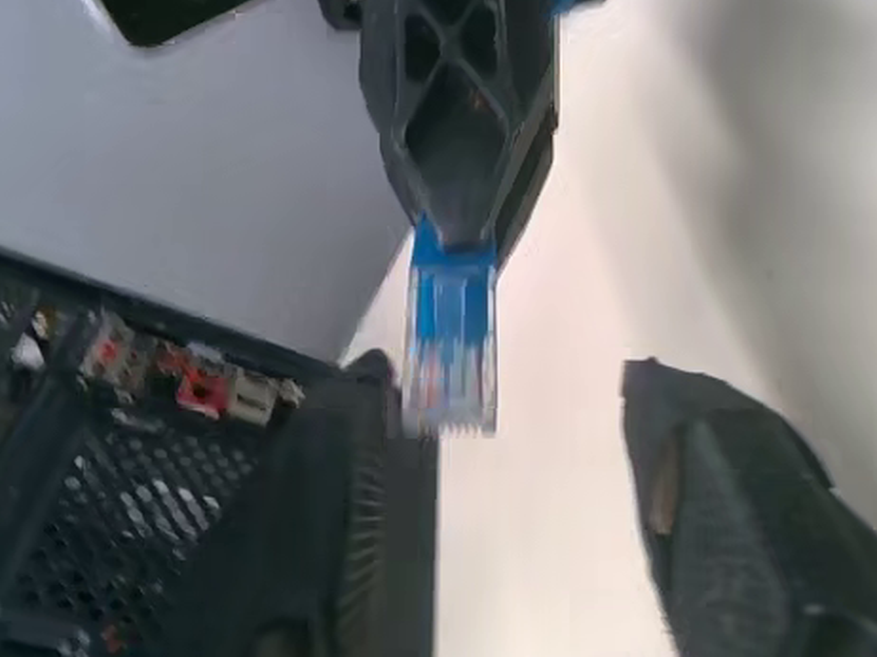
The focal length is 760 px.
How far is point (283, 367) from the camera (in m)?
0.392
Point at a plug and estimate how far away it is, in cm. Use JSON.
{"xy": [452, 352], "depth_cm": 8.9}
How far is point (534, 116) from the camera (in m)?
0.102
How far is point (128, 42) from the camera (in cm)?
15.1
